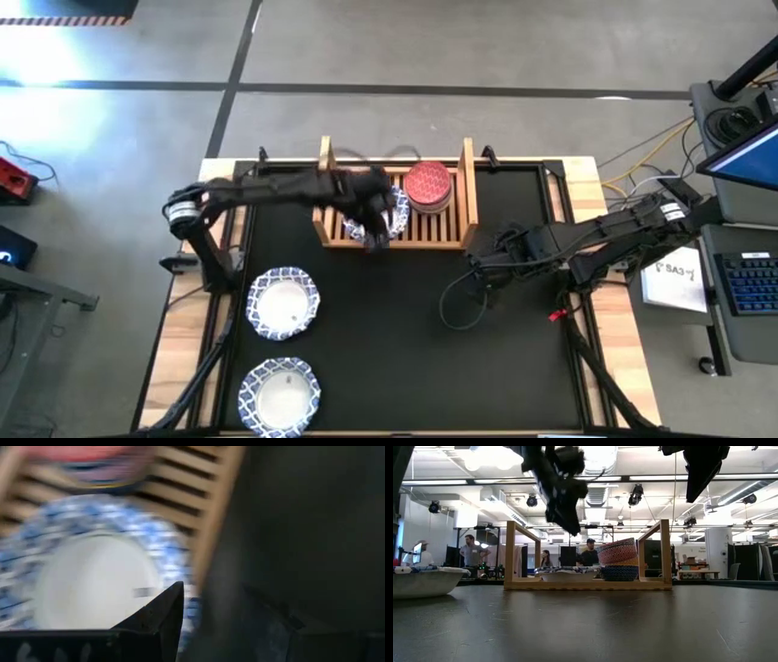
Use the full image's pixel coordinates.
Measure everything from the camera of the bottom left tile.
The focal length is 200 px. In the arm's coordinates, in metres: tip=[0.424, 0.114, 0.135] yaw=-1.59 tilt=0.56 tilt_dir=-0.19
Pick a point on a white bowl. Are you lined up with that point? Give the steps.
White bowl: pixel (90, 581)
Spot straight below the gripper: (193, 593)
Error right in the image ~ -0.116 m
Error up in the image ~ 0.014 m
Image right, in the arm's axes = (cos(yaw), sin(yaw)) = (cos(-1.59), sin(-1.59)) = (-0.019, -1.000)
Image up, in the arm's axes = (-sin(yaw), cos(yaw)) = (1.000, -0.019)
Move = error right * image right + error up * image up = -0.116 * (-0.019, -1.000) + 0.014 * (1.000, -0.019) = (0.016, 0.116) m
Goal = tip + move = (0.424, 0.114) + (0.016, 0.116) = (0.440, 0.230) m
Length of the move = sqrt(0.016**2 + 0.116**2) = 0.117 m
Lined up (within 0.02 m)? 0.117 >= 0.02, so no
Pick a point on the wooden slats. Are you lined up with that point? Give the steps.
Wooden slats: pixel (180, 500)
Spot straight below the gripper: (193, 593)
Error right in the image ~ -0.016 m
Error up in the image ~ 0.113 m
Image right, in the arm's axes = (cos(yaw), sin(yaw)) = (cos(-1.59), sin(-1.59)) = (-0.019, -1.000)
Image up, in the arm's axes = (-sin(yaw), cos(yaw)) = (1.000, -0.019)
Move = error right * image right + error up * image up = -0.016 * (-0.019, -1.000) + 0.113 * (1.000, -0.019) = (0.113, 0.014) m
Goal = tip + move = (0.424, 0.114) + (0.113, 0.014) = (0.537, 0.128) m
Length of the move = sqrt(0.113**2 + 0.014**2) = 0.114 m
Lined up (within 0.02 m)? 0.114 >= 0.02, so no
